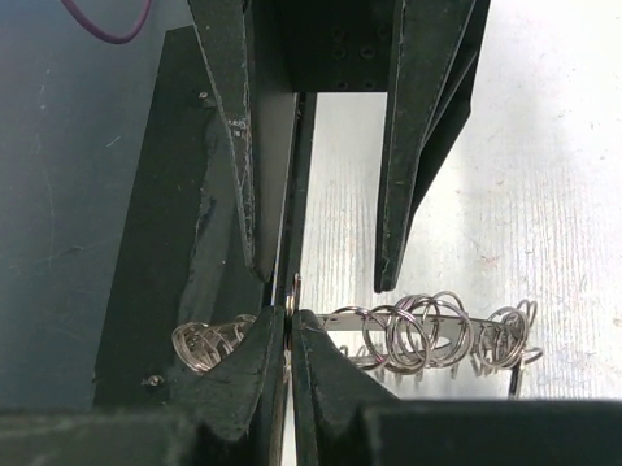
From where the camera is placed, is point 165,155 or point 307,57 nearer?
point 307,57

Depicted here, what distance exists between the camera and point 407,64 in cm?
12.8

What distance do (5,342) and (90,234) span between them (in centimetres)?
11.4

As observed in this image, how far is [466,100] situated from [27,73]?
528 mm

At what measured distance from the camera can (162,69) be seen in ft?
1.569

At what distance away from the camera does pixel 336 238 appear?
362 millimetres

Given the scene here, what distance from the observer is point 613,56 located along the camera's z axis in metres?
0.350

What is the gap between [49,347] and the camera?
400 mm

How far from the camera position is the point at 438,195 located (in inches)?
13.78

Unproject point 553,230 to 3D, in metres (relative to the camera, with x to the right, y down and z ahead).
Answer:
(0.149, -0.001, 0.318)

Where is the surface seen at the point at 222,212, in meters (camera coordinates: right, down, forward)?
(-0.069, -0.016, 0.398)

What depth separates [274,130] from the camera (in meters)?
0.156

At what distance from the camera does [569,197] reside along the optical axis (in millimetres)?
323

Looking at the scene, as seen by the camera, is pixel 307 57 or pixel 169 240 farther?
pixel 169 240

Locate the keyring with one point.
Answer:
(429, 330)

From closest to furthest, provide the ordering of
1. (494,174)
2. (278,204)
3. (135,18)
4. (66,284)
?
(278,204)
(494,174)
(66,284)
(135,18)

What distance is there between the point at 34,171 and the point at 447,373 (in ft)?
1.364

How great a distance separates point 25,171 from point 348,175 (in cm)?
32.4
